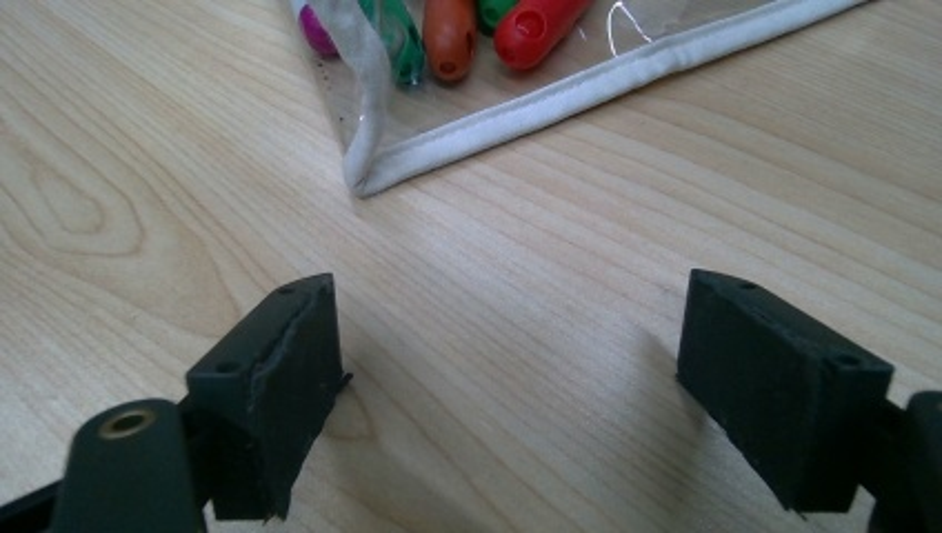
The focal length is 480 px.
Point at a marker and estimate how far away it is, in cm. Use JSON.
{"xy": [449, 21], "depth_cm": 14.0}
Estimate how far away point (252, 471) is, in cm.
6.1
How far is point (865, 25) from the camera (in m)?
0.165
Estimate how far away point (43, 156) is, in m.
0.134
